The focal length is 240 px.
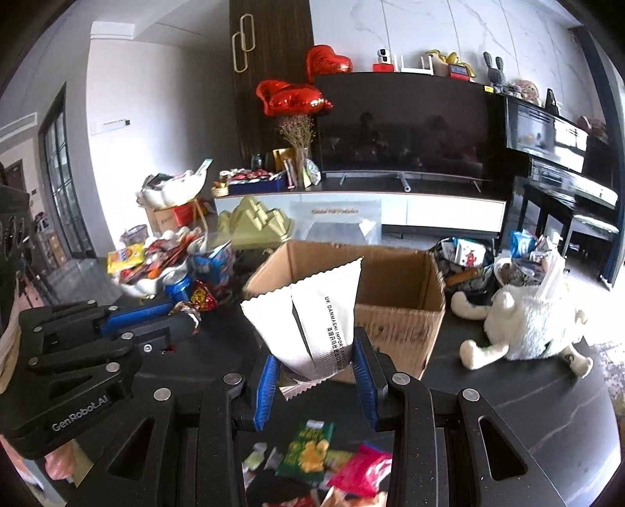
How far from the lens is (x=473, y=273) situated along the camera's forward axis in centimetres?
40.5

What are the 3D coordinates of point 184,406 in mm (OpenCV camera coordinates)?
(-43, 45, 60)

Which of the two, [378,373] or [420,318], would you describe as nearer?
[378,373]

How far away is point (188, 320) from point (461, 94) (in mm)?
1774

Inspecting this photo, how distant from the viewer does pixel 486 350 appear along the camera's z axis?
11.45 inches

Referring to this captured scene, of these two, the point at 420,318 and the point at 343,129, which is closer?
the point at 420,318

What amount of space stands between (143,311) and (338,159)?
160.4cm

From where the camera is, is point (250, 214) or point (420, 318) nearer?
point (420, 318)

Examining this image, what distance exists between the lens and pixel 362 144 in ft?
4.660

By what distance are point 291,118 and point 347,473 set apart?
164.5 cm

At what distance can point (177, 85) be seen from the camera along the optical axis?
6.065 feet

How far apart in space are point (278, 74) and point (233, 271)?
162.9 centimetres

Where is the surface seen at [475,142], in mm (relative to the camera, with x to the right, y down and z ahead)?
(1077, -849, 1196)

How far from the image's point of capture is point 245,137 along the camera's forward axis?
162.0 centimetres

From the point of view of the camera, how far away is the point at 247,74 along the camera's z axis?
131.7cm

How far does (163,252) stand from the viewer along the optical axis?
1.693ft

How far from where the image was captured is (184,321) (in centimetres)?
12.7

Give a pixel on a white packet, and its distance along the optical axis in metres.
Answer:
[313,312], 0.095 metres
